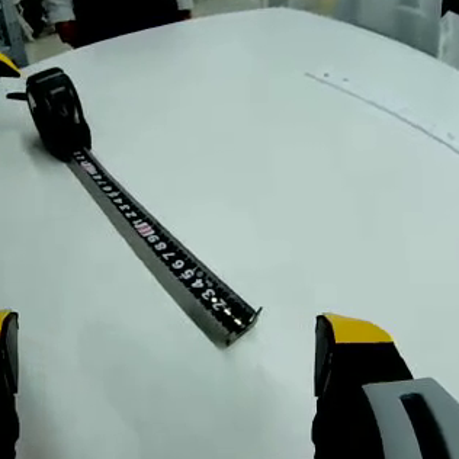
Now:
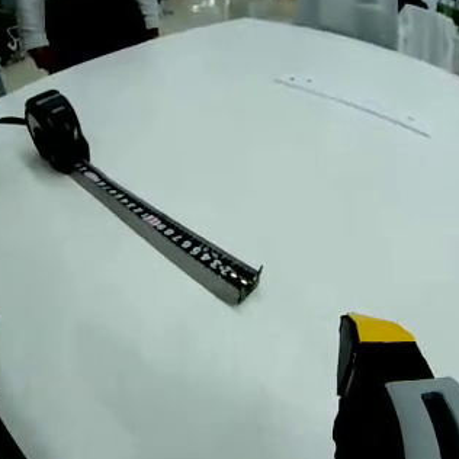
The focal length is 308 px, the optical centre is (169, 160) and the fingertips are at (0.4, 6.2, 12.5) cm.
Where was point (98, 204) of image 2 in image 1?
[91, 199]
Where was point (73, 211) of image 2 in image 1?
[66, 200]
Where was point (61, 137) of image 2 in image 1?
[59, 121]
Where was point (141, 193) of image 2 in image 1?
[137, 192]
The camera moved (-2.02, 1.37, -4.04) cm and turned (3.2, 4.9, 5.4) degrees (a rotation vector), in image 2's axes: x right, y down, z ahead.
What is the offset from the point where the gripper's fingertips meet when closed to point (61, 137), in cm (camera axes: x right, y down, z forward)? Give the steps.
Match in image 1: (59, 121)
Lens distortion: small
Without the rotation = (59, 121) rotated by (-3.2, -4.9, -5.4) degrees = (26, 149)
Parallax in x = 26 - 61 = -35 px
Pixels from centre = 26 - 169 = -143 px
Depth = (focal length · move right - pixels from centre · move ahead) / parallax = (308 · (-2.02) - (-143) · (-4.04)) / (-35) = (-622.16 - 577.72) / (-35) = -1199.88 / (-35) = 34.3 cm
Right of the camera ≈ -12.6 cm
Down from the camera ≈ -2.8 cm
Offset = (right, down, depth) - fingertips = (-12.6, -2.8, 34.3) - (0.4, 6.2, 12.5) = (-13.0, -9.0, 21.8) cm
Would closing now pinch that exact spot? no
